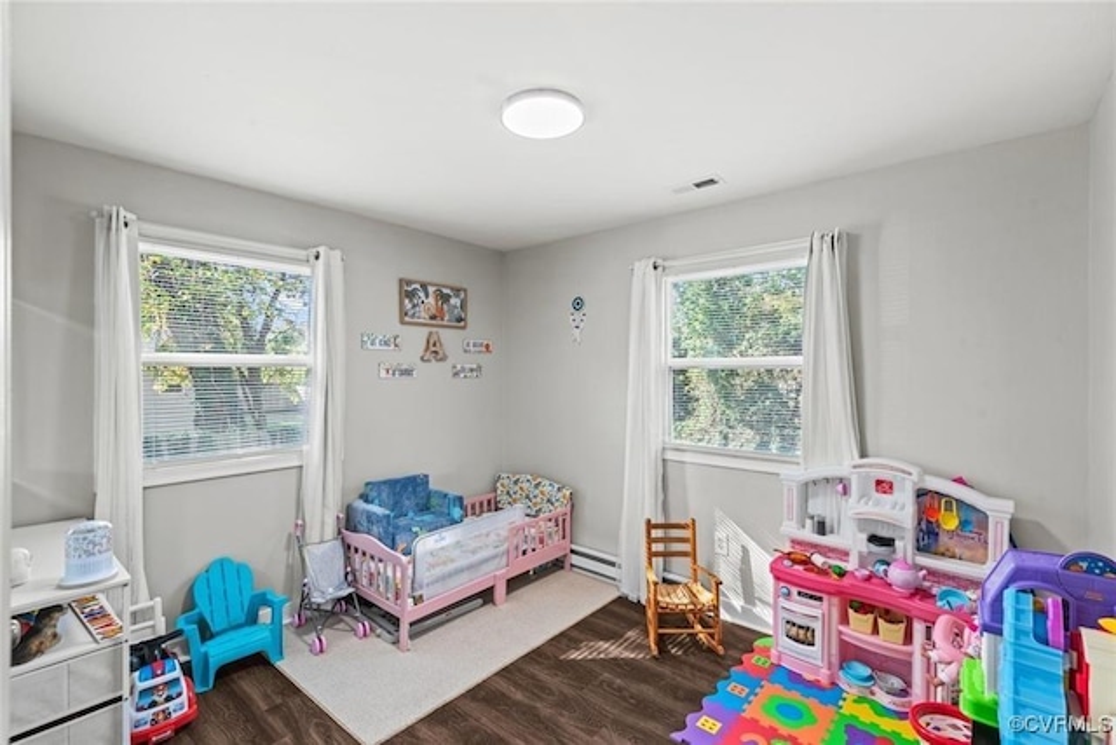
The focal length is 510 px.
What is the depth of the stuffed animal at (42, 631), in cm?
174.7
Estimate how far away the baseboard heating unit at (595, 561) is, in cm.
383.4
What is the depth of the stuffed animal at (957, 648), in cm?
202.1
